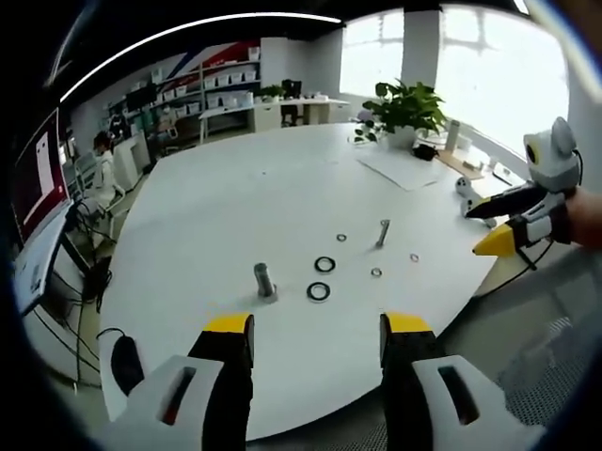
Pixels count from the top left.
How far away does the spot at (155, 243) sit from the point where this was shot?
35.2 cm from the camera.
Estimate how far the spot at (257, 117) lies from the spot at (185, 176) in the physical scene.
~250.4 cm
I need to know: is the spot at (185, 176) nearer the camera than the spot at (257, 117) is? Reply YES or NO.
YES.
nearer the camera? the spot at (205, 306) or the spot at (430, 270)
Closer: the spot at (205, 306)
Say the depth of the spot at (336, 187).
Around 52.9 cm.
Check whether the distance from the camera to the spot at (358, 338) exceeds 10 cm. Reply YES or NO.
YES.
How far apart are the spot at (205, 306) and the spot at (430, 270) in real space, point to point?
Close to 39.0 cm.
